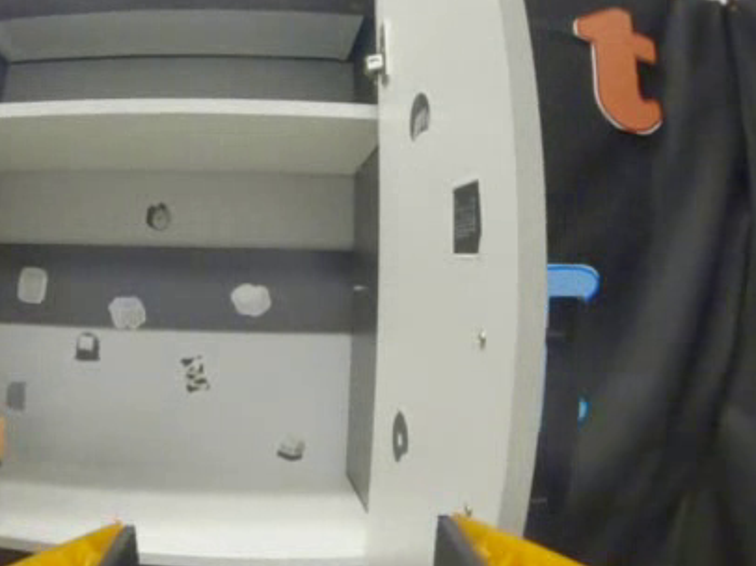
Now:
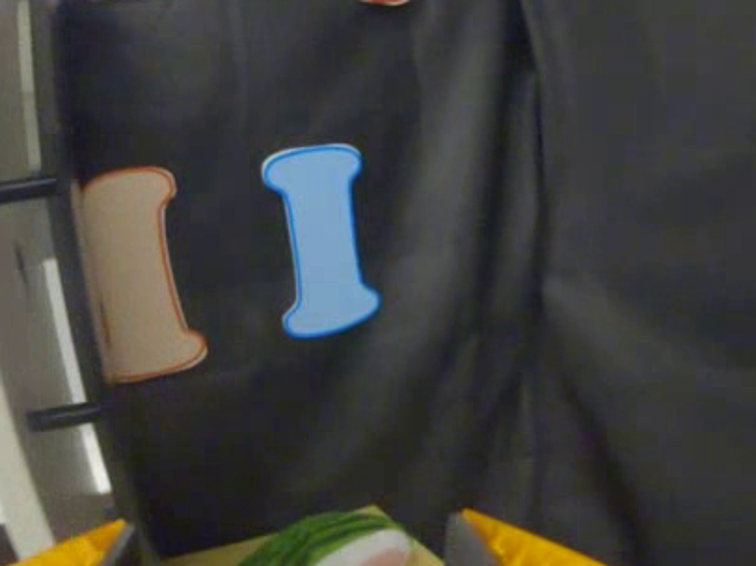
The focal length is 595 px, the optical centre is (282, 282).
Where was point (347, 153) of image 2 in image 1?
[588, 273]
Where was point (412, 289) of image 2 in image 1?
[616, 404]
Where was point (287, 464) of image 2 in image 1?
hidden
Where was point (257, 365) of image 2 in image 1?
hidden
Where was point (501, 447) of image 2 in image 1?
[648, 554]
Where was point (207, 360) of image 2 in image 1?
hidden
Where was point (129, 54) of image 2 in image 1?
hidden
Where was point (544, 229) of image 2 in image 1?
[732, 359]
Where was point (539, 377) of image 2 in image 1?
[697, 493]
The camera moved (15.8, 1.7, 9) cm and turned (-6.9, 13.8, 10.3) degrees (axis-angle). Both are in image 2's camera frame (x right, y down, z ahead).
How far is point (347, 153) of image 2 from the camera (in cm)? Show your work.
Match in image 1: (588, 273)
Lens distortion: too large to triangulate
Estimated depth ~ 86.6 cm
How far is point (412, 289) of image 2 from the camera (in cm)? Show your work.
Match in image 1: (616, 404)
Lens distortion: too large to triangulate
Estimated depth ~ 94.0 cm
